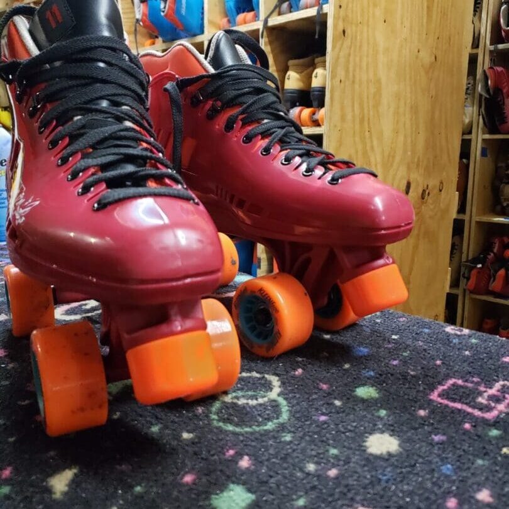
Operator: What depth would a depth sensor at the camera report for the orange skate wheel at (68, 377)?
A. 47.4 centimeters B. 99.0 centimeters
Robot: A. 47.4 centimeters
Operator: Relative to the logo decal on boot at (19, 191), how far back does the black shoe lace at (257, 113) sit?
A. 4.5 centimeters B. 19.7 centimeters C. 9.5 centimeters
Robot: C. 9.5 centimeters
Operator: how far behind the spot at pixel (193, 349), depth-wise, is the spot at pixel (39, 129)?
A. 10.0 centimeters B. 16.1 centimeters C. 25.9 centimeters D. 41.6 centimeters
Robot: A. 10.0 centimeters
